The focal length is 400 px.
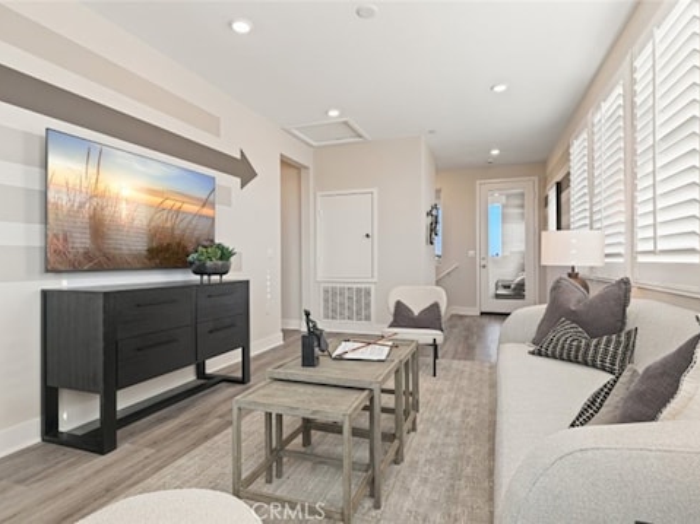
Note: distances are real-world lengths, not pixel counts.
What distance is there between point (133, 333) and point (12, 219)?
86cm

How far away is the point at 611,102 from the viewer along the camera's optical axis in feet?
9.80

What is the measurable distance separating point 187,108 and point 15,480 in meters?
2.76

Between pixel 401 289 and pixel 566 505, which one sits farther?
pixel 401 289

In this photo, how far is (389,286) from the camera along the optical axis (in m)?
5.42

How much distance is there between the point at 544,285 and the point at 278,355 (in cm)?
479

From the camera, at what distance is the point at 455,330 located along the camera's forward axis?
18.6ft

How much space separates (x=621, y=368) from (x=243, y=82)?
3.54 metres

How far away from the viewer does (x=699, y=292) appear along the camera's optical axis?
5.66 ft

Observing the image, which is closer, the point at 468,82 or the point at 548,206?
the point at 468,82

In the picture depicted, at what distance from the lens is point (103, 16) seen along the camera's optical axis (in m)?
2.62

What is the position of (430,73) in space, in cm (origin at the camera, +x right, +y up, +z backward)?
(70, 163, -348)

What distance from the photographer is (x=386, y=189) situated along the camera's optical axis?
5.43 metres

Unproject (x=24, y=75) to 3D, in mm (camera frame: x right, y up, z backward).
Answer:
(-1765, 1014, -2174)

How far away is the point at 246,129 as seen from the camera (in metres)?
4.18

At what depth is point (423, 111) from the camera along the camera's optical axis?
4.38 meters

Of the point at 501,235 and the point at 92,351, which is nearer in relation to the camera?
the point at 92,351

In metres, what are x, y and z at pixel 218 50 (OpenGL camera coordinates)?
(-1.00, 1.61, -3.06)

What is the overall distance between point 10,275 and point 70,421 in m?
0.96

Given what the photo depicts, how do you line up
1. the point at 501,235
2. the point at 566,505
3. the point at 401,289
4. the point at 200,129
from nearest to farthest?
the point at 566,505 < the point at 200,129 < the point at 401,289 < the point at 501,235

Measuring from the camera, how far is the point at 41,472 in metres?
1.95

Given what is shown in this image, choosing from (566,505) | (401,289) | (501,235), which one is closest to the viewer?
(566,505)

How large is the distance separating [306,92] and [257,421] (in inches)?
115
